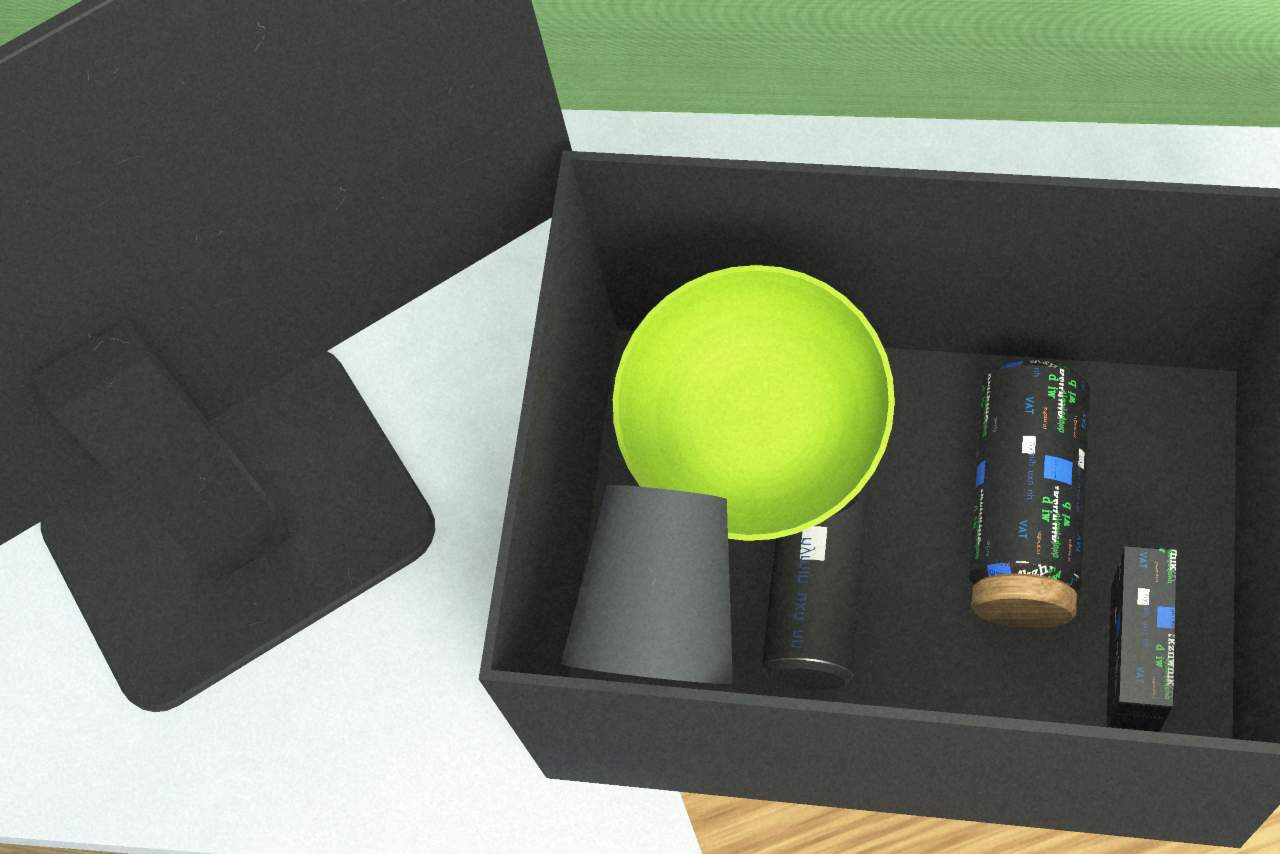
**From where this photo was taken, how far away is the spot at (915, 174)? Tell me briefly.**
Approximately 41.2 in.

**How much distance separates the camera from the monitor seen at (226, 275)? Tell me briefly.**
40.0 in, roughly.

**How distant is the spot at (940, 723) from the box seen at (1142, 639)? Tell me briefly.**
~8.0 in

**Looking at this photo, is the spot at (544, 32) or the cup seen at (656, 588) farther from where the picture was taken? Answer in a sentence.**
The spot at (544, 32) is more distant.

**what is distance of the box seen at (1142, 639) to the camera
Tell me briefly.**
Around 42.6 in.

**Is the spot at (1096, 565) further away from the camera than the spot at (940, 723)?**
yep

